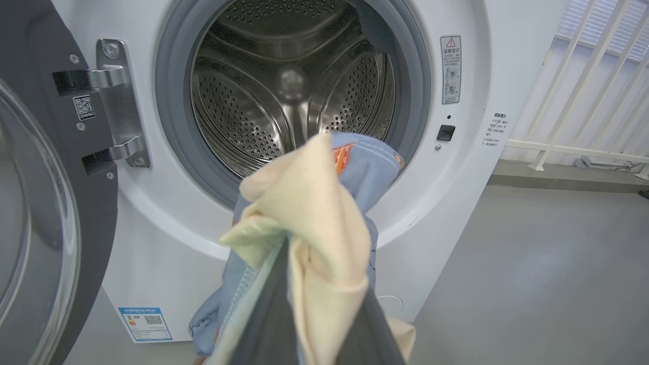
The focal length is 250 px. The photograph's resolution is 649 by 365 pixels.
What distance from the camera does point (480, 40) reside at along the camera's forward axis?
10.81 inches

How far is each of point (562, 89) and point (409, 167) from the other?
1.324 m

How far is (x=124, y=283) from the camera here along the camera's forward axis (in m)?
0.366

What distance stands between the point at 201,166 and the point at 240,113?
0.918ft

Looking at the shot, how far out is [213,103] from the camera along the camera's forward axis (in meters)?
0.535

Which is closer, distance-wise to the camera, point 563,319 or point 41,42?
point 41,42

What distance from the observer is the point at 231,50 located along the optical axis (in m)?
0.501

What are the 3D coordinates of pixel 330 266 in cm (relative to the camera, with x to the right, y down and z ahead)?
(0.3, 2.2, 6.3)

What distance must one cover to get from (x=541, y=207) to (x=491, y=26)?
48.04 inches

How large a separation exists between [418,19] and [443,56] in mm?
52

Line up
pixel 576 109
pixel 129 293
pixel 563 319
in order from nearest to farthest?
pixel 129 293 < pixel 563 319 < pixel 576 109

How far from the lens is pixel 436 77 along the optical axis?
29.7cm

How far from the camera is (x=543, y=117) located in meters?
1.196

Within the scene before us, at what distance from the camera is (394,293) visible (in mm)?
482

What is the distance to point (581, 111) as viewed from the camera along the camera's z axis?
1.176m

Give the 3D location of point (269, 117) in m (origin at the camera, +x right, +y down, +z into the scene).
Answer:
(-0.119, -0.140, 0.594)

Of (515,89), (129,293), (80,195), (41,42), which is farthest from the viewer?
(129,293)

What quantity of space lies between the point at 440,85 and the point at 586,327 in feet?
2.558

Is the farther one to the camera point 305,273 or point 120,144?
point 120,144

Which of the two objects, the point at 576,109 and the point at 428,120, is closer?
the point at 428,120

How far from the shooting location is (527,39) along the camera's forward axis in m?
0.273

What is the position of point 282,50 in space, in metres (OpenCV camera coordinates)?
(-0.076, -0.255, 0.508)

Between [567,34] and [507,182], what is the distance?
2.245ft
